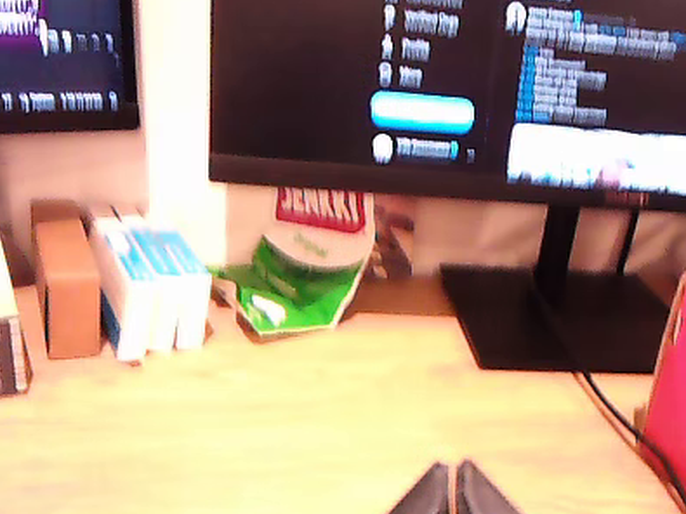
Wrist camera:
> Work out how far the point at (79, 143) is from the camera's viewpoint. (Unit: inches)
22.9 inches
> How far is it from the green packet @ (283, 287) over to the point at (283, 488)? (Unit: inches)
8.5 inches
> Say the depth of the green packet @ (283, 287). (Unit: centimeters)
58.8 centimeters
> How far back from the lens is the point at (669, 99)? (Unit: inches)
20.1 inches
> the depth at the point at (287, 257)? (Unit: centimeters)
59.8 centimeters
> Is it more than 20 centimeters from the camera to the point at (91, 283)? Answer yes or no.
yes
